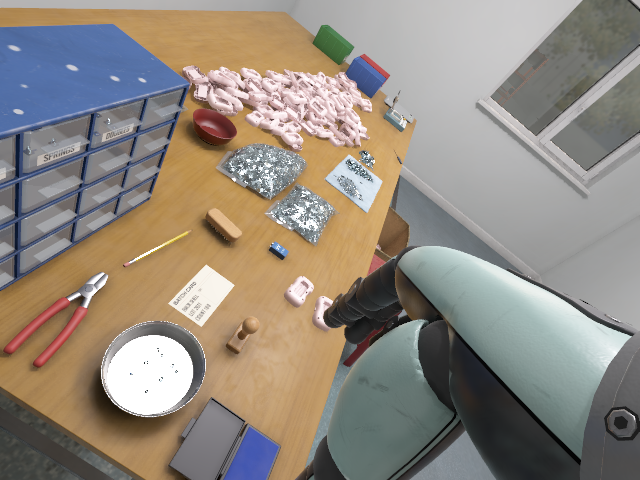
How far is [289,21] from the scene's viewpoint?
2.368 meters

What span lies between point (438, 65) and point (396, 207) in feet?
4.404

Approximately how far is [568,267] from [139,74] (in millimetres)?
4272

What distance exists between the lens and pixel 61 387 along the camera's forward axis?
49.3 cm

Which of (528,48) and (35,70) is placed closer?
(35,70)

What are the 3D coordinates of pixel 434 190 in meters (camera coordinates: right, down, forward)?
(1.247, -0.539, 3.787)

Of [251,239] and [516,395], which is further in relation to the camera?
[251,239]

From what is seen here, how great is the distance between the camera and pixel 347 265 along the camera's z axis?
3.371 feet

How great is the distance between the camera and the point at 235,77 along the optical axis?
4.218 ft

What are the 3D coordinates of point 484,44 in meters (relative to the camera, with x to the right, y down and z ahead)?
(1.414, -1.680, 2.988)

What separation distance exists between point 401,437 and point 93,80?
1.889 feet

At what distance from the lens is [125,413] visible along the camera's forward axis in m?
0.514

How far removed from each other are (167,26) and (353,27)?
2.364m

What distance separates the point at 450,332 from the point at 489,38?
3.643m

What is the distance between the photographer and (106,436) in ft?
1.594

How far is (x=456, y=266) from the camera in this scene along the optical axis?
3.93 inches

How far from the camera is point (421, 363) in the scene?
83 millimetres

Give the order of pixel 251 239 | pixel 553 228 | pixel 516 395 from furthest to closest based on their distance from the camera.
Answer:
pixel 553 228 > pixel 251 239 > pixel 516 395

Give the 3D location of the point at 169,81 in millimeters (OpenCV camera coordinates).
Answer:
(-248, -261, 573)

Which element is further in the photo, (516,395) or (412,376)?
(412,376)

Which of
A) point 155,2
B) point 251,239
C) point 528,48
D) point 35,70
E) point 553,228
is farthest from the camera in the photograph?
point 553,228

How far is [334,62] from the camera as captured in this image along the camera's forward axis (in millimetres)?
2339

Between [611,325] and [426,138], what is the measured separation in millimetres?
3767
